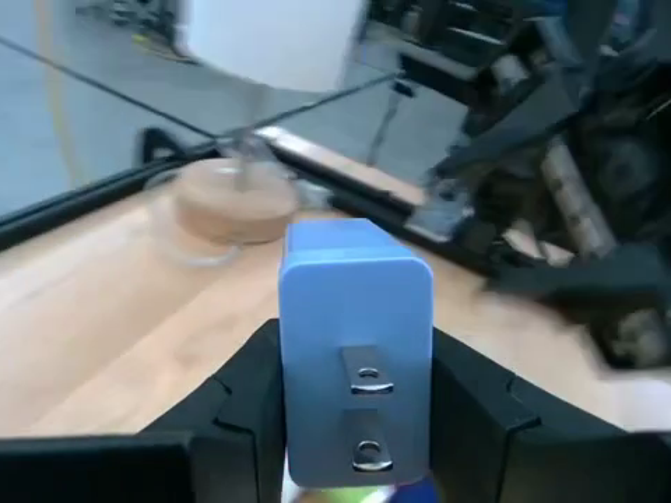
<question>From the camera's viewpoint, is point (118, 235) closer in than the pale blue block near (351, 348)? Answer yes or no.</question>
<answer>no</answer>
